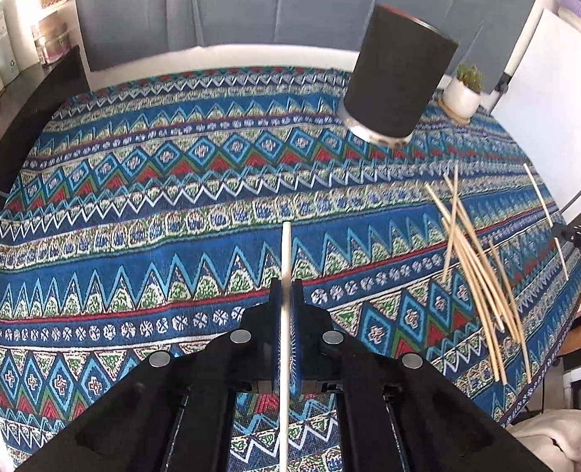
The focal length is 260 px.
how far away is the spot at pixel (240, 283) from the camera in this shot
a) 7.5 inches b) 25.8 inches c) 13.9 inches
a)
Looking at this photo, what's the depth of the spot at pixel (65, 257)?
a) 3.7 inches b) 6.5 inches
b)
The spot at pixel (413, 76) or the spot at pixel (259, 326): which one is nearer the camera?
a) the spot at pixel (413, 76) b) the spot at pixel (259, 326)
b)
